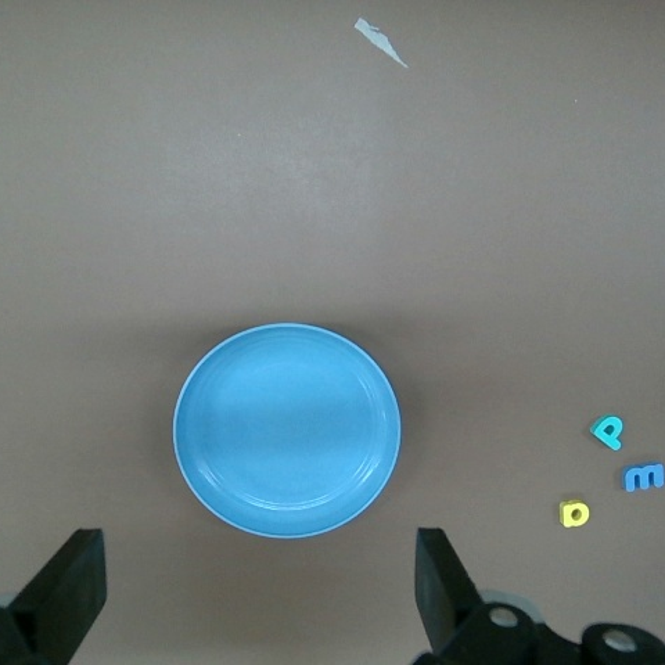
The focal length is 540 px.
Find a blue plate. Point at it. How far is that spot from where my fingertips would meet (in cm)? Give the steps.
Where the fingertips would meet: pixel (261, 541), depth ≈ 16.4 cm
Blue plate: pixel (288, 426), depth ≈ 48.6 cm
Ahead = object depth − fingertip depth = 48.6 − 16.4 = 32.2 cm
Right of the fingertips ≈ 0.5 cm
Down from the fingertips ≈ 1.7 cm
Distance = √(ahead² + right² + down²) = √(32.2² + 0.5² + 1.7²) = 32.2 cm
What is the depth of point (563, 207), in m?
0.459
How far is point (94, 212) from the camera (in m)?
0.450
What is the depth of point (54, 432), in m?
0.485
